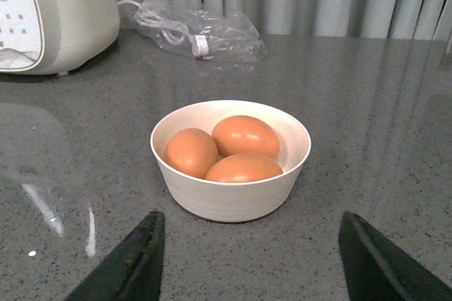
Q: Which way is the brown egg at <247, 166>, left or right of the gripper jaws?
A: My answer: right.
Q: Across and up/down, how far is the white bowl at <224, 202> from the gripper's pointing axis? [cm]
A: You'd move 0.2 cm to the left and 9.2 cm down.
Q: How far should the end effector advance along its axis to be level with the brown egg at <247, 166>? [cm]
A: That'd be 13.8 cm.
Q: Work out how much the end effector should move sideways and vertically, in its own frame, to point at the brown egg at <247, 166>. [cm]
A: In the gripper's frame, pointing the fingers straight at the brown egg at <247, 166> calls for a shift of 1.3 cm to the right and 7.6 cm down.
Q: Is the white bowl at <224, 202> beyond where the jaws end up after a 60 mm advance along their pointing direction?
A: yes
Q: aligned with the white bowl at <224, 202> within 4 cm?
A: no
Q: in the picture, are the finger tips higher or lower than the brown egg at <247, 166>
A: In the picture, the finger tips appear lower than the brown egg at <247, 166>.
